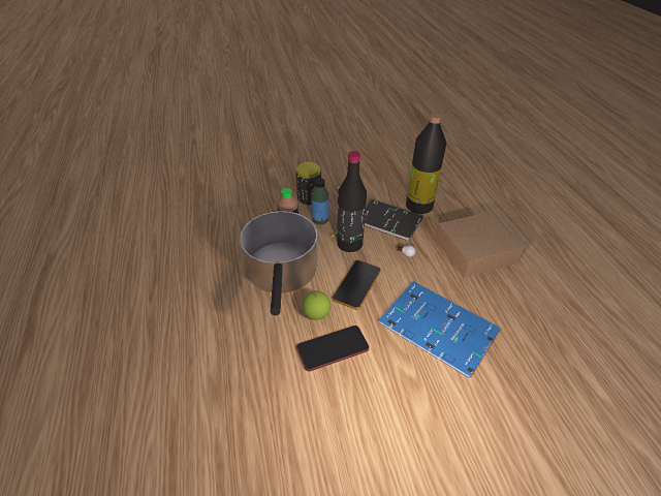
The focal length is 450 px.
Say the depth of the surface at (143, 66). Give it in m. 2.23 meters.
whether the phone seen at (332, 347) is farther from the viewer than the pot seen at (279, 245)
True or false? False.
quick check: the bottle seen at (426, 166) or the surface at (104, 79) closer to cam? The bottle seen at (426, 166).
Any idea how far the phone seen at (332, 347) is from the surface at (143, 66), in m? 1.90 meters.
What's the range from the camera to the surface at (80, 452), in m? 0.87 meters.
